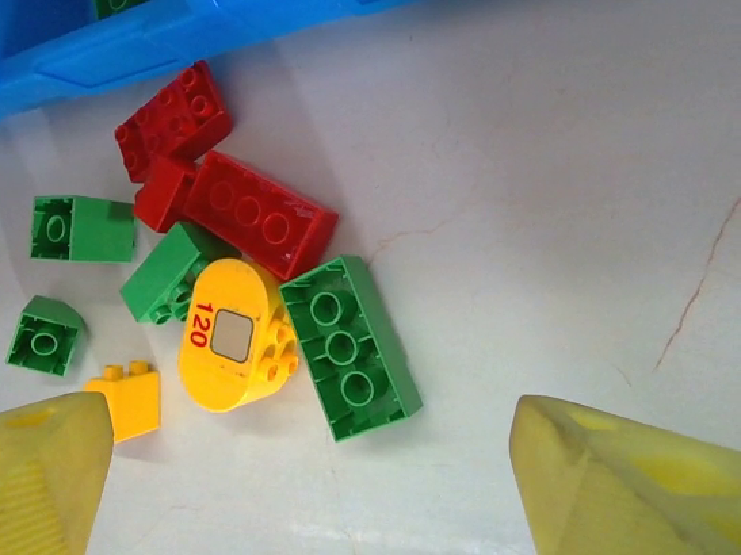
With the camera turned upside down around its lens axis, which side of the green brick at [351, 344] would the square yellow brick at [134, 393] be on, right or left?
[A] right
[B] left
[A]
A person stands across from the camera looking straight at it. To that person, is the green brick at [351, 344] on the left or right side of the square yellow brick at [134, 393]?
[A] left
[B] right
[A]
